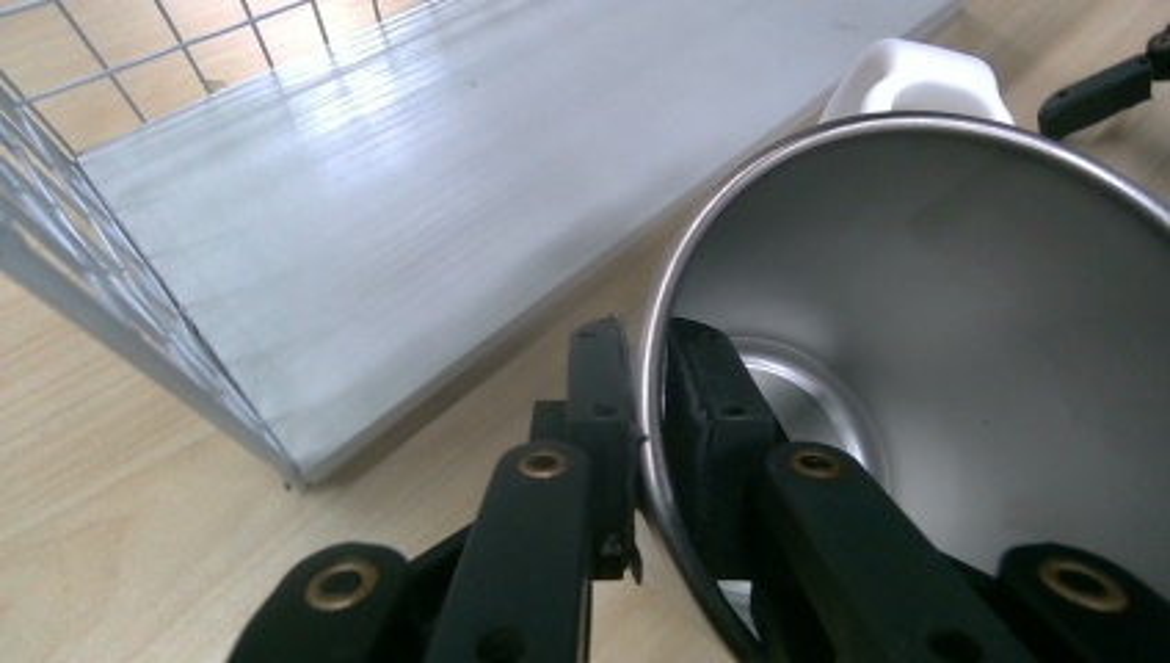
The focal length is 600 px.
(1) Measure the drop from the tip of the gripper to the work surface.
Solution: The tips are 7.9 cm up.
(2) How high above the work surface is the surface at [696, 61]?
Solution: It's 1.5 cm up.
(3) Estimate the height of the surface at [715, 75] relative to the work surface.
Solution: It's 1.6 cm up.
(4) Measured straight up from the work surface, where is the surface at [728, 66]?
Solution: Its height is 1.5 cm.
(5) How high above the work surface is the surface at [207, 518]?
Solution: Its height is 0.0 cm.
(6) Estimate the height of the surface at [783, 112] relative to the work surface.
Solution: It's 1.6 cm up.
